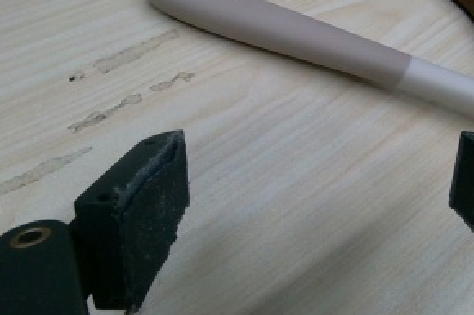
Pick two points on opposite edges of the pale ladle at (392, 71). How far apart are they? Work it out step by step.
True size ≈ 1.5 cm
Endpoints: (387, 88), (400, 53)
Size in the image = √((400 − 387)² + (88 − 53)²) = 37 px
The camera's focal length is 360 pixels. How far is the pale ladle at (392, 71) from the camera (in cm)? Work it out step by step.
Depth = focal length × true size ÷ size in the image = 360 × 1.5 ÷ 37 = 14.6 cm
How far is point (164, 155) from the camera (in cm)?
8.2
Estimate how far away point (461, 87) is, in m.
0.144
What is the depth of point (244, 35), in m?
0.158
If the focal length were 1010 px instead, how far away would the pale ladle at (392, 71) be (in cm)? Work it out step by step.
Depth = focal length × true size ÷ size in the image = 1010 × 1.5 ÷ 37 = 40.9 cm
